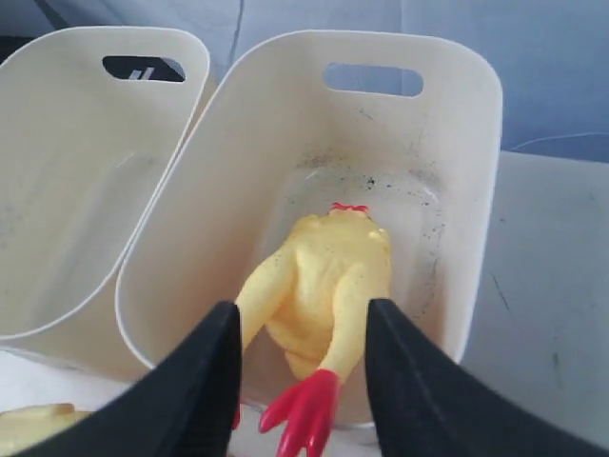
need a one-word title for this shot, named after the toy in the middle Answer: Chicken
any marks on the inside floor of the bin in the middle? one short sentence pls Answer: Yes, there are a few small dark specks and scuffs on it.
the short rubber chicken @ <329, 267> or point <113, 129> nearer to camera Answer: short rubber chicken @ <329, 267>
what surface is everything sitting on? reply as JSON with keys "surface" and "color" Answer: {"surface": "tabletop", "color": "light grey"}
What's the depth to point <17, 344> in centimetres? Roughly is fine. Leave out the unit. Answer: 24
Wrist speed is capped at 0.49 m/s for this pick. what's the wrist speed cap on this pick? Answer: 0.49 m/s
